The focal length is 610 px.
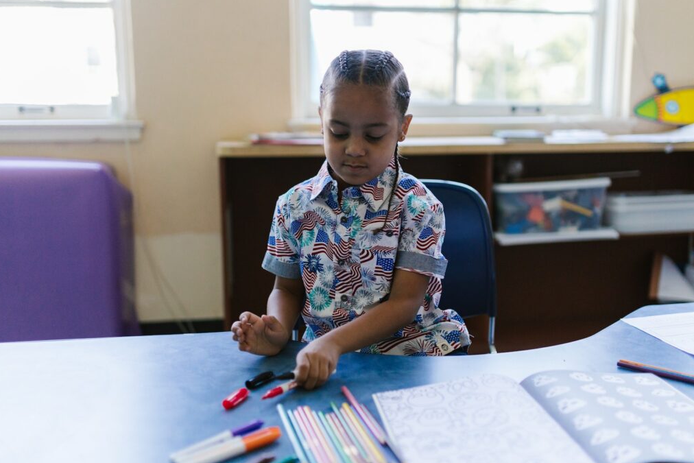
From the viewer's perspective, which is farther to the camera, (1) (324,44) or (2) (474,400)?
(1) (324,44)

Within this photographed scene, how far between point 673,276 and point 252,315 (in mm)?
2302

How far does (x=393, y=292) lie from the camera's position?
1.02 m

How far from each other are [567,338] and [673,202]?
2.22 ft

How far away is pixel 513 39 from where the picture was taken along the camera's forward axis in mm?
2664

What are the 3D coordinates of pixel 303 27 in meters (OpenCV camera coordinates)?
(-0.18, -0.82, 2.46)

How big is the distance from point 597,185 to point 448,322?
1.47 metres

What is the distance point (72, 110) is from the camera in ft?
7.64

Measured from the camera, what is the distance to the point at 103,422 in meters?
0.65

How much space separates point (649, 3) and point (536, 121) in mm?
664

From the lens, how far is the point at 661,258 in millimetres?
2654

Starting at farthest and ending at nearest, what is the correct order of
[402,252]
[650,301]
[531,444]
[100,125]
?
[650,301]
[100,125]
[402,252]
[531,444]

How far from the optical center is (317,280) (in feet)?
3.53

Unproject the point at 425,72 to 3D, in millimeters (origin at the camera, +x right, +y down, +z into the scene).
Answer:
(337, -683, 2615)

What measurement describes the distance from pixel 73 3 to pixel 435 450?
2.31 metres

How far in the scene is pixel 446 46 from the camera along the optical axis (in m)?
2.60

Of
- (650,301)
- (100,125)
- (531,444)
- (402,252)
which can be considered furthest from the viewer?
(650,301)

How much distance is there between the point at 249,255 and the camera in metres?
2.44

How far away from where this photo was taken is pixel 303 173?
7.76 feet

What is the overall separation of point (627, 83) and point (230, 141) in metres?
1.70

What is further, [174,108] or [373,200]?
[174,108]

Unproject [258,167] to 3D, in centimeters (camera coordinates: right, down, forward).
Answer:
(-34, -25, 236)
